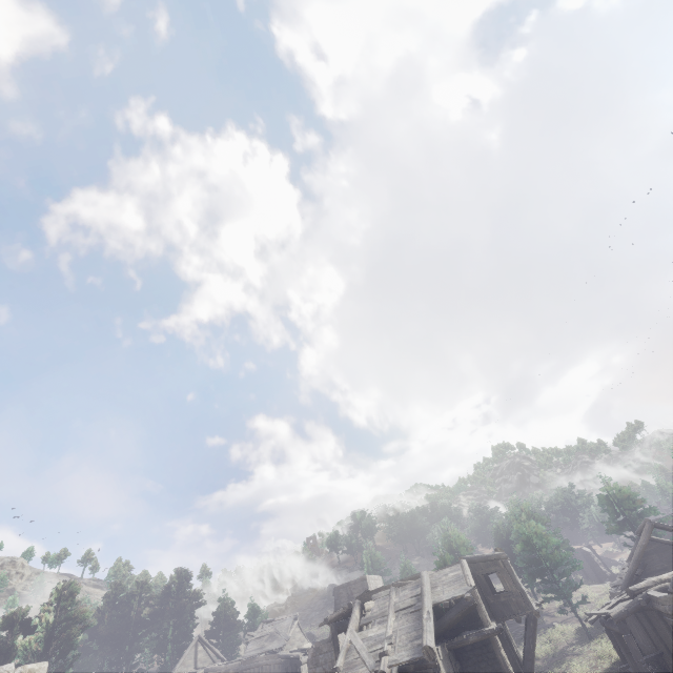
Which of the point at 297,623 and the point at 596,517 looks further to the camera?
the point at 596,517

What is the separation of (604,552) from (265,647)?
64384 mm

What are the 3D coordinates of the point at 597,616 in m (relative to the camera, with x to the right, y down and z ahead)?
(15.88, 17.03, 20.45)

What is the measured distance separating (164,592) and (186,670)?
1667cm

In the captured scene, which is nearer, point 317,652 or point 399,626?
point 399,626

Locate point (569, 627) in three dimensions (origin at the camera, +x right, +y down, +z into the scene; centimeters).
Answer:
(2171, 2710, 3136)

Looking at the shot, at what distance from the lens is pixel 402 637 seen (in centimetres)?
1614

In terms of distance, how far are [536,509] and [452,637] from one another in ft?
259

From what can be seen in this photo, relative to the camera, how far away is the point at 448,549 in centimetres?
3816

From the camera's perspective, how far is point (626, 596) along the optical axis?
20438 millimetres

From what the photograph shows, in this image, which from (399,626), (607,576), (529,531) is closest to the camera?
(399,626)

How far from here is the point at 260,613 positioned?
69312 mm

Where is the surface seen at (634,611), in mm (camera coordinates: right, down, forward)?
(16777, 15475, 18938)

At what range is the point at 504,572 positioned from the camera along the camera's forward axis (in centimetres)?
1900

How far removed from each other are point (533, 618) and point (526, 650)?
145 centimetres

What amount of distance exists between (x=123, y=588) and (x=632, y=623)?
7417cm

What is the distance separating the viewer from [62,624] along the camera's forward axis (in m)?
35.5

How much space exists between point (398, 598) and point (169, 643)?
5294 centimetres

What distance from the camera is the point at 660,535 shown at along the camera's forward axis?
35.2m

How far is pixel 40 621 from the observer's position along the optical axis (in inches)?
1307

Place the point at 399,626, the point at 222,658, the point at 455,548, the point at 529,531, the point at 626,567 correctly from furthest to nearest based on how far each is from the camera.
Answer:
the point at 222,658, the point at 455,548, the point at 529,531, the point at 626,567, the point at 399,626

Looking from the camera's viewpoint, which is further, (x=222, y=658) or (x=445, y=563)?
(x=222, y=658)

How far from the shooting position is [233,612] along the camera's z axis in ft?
210
